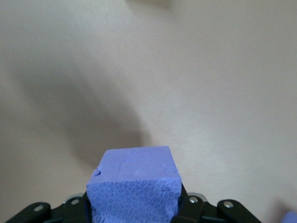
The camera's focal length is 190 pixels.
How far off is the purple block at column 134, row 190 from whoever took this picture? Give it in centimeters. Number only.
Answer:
11.0
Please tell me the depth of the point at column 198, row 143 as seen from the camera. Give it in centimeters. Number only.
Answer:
23.7
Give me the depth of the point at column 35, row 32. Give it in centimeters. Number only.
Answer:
21.8
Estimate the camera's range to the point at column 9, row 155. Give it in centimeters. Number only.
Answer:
22.0
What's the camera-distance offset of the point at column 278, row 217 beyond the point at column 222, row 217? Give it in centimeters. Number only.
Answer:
15.0
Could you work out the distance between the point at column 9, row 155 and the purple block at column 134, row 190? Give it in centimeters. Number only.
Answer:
19.1
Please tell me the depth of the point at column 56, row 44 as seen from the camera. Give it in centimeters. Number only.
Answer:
22.0
